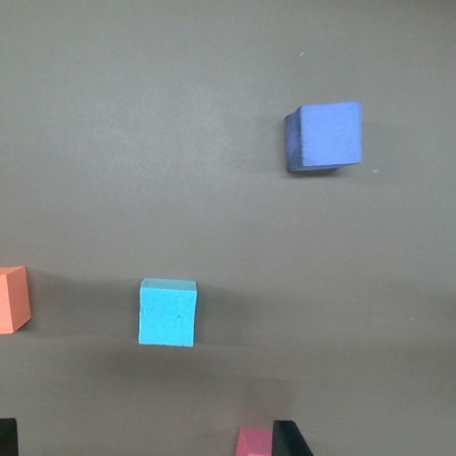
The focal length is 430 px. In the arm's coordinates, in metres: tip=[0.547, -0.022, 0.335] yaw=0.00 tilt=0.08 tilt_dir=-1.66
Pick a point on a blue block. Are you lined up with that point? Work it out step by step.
Blue block: at (166, 317)
Going straight down, the gripper lands at: (167, 272)
Offset right in the picture: about 0.000 m
Offset up in the picture: about -0.037 m
Picture right, in the arm's axes = (cos(yaw), sin(yaw)) = (cos(0.00), sin(0.00)) = (1.000, 0.000)
Picture up, in the arm's axes = (-sin(yaw), cos(yaw)) = (0.000, 1.000)
Move = offset right * picture right + offset up * picture up = 0.000 * (1.000, 0.000) + (-0.037) * (0.000, 1.000) = (0.000, -0.037) m
New position = tip + move = (0.547, -0.022) + (0.000, -0.037) = (0.547, -0.059) m
Distance to move = sqrt(0.000^2 + (-0.037)^2) = 0.037 m
Lined up (within 0.02 m)? 0.037 >= 0.02, so no
